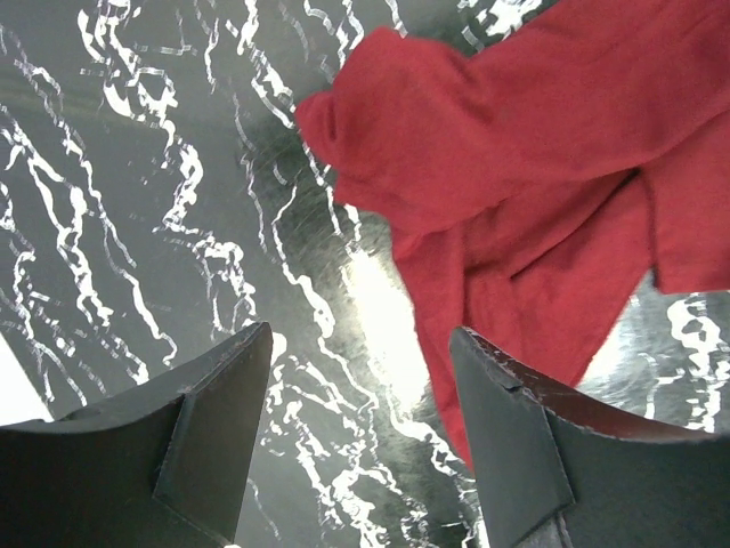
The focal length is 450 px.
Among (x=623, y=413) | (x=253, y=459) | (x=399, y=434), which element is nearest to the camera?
(x=623, y=413)

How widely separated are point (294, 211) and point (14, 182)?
0.797 feet

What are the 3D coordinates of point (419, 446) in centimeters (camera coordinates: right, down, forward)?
(4.3, 13.9, 36.6)

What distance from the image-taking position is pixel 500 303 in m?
0.321

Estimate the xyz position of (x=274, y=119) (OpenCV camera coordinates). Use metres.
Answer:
(-0.068, -0.116, 0.324)

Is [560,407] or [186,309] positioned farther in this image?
[186,309]

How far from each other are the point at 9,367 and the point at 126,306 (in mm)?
143

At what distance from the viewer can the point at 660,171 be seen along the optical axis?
29.2 cm

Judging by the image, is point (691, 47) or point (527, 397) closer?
point (527, 397)

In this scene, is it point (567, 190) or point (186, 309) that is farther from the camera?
point (186, 309)

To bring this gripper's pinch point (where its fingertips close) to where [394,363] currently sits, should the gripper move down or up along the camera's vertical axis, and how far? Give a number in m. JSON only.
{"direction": "down", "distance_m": 0.048}

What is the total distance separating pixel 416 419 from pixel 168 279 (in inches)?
9.21

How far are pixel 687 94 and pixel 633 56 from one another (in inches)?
1.66

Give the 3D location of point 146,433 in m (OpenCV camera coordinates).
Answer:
(-0.034, 0.024, 0.068)

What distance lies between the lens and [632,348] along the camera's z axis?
0.323 metres

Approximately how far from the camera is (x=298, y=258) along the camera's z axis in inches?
13.58

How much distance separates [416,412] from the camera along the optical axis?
359 mm

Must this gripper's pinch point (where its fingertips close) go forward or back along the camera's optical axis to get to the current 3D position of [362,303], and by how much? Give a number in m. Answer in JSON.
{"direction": "forward", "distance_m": 0.196}

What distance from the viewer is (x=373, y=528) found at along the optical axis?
0.390 metres

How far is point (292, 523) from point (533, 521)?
0.381 meters

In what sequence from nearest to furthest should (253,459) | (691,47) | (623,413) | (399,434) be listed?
1. (623,413)
2. (691,47)
3. (399,434)
4. (253,459)

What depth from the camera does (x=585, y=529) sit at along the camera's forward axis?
0.065m

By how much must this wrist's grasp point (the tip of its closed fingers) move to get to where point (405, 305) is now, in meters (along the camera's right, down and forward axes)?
(0.032, 0.001, 0.192)

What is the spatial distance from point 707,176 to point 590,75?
105 mm

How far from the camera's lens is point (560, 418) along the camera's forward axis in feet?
0.245

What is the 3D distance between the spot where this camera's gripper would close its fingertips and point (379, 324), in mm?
199

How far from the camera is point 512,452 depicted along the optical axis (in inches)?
3.60
